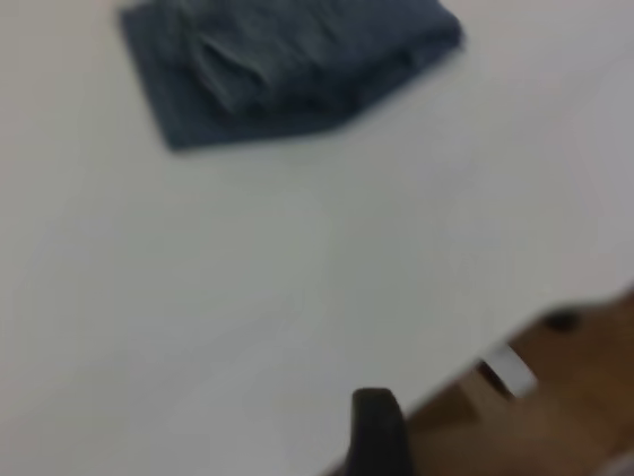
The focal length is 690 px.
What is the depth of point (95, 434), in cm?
45.9
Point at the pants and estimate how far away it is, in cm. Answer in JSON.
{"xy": [284, 67], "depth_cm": 59.4}
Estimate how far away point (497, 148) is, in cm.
59.3
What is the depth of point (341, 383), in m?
0.482
